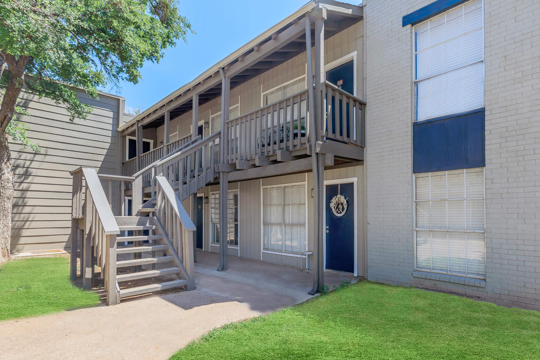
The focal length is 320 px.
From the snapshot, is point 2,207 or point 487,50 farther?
point 2,207

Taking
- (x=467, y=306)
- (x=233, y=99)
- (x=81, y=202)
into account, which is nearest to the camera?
(x=467, y=306)

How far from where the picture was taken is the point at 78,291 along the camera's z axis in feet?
17.3

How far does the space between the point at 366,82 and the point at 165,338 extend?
578 cm

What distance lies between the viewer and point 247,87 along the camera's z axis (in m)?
9.69

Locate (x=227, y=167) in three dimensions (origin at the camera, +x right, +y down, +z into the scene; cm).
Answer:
(-101, -31, 773)

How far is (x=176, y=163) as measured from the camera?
8898 millimetres

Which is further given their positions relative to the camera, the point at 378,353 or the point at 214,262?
the point at 214,262

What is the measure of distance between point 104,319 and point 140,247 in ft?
5.63

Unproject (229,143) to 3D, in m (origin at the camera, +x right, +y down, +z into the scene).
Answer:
(-1.00, -0.90, 7.86)

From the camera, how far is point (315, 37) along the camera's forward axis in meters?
5.72

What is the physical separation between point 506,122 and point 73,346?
6.28 meters

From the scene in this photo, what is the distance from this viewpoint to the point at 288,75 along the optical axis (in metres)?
8.32

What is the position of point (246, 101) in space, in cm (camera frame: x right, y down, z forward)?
(-69, -236, 966)

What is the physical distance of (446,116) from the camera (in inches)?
216

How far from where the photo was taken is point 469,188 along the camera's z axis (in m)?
5.17

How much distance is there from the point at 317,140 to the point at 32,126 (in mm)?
10098

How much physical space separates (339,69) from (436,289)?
4.91m

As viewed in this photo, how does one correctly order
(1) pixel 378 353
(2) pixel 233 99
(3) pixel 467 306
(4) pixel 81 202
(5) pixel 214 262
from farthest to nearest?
(2) pixel 233 99 > (5) pixel 214 262 > (4) pixel 81 202 > (3) pixel 467 306 > (1) pixel 378 353

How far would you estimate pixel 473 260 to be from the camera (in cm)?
507

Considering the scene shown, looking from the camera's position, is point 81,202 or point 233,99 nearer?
point 81,202

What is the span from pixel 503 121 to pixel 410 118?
1444 mm

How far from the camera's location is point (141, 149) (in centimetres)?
1184
